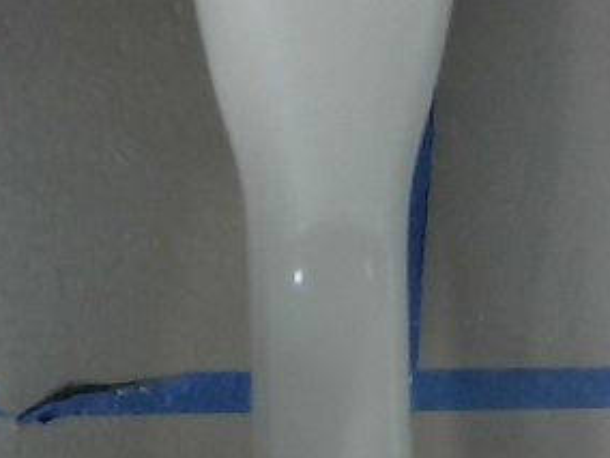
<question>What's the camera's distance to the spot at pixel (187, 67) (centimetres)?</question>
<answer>It's roughly 18.7 centimetres from the lens.</answer>
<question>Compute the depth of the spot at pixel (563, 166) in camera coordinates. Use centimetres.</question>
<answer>It's roughly 19.9 centimetres from the lens.</answer>
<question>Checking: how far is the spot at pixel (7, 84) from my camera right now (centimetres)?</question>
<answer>Depth: 18.5 centimetres.</answer>
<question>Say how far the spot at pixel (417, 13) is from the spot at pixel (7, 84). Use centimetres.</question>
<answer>Somewhere around 8.6 centimetres.</answer>
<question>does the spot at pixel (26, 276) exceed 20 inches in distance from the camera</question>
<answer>no</answer>
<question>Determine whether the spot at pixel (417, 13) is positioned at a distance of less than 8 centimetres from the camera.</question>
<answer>no</answer>
